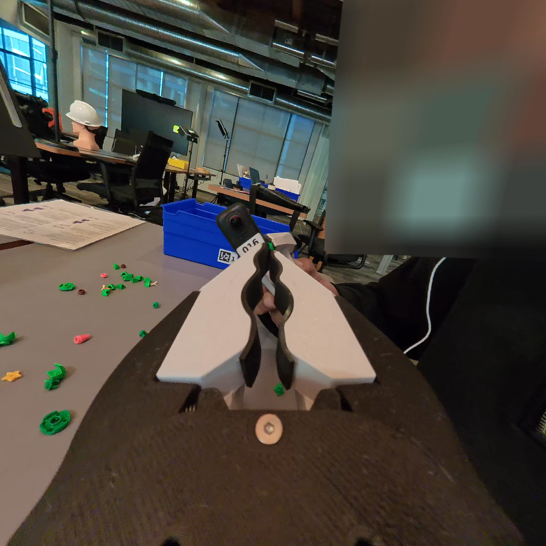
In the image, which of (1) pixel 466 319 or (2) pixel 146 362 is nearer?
(2) pixel 146 362

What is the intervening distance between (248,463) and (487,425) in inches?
9.10

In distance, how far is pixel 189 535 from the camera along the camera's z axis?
37mm

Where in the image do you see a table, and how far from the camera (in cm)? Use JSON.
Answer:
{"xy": [88, 325], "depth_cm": 25.8}

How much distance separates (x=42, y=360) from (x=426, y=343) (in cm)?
44.7

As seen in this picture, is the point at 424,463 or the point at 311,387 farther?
the point at 311,387

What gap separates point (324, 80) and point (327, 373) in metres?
5.713

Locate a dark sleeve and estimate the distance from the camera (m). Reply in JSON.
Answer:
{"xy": [413, 310], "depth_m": 0.350}

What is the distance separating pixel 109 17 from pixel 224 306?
659.0cm

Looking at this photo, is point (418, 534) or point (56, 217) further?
point (56, 217)

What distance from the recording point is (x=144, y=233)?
0.570 metres

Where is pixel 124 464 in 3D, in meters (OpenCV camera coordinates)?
(-0.029, 0.037, 0.045)

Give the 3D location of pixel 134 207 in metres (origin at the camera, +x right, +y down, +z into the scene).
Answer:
(-1.218, -0.576, 2.021)

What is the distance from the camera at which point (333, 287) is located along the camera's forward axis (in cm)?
36.2

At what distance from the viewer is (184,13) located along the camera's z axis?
3575mm

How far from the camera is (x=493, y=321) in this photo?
0.688 feet

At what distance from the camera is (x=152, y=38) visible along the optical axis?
4.266 metres

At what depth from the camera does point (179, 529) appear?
38 mm

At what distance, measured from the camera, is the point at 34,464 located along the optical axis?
0.472ft
